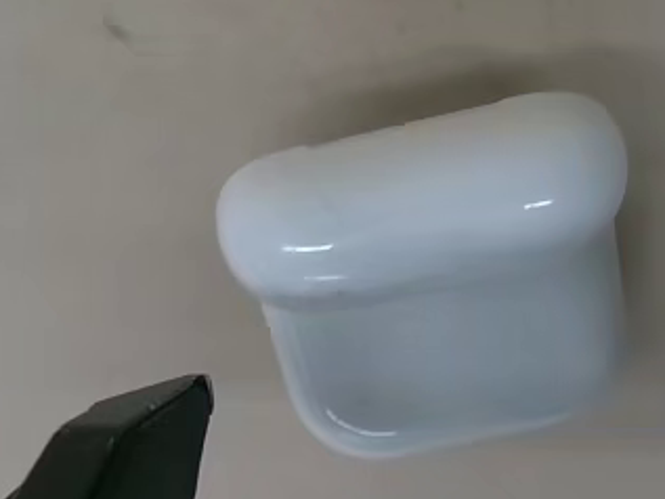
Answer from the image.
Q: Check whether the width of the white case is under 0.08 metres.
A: yes
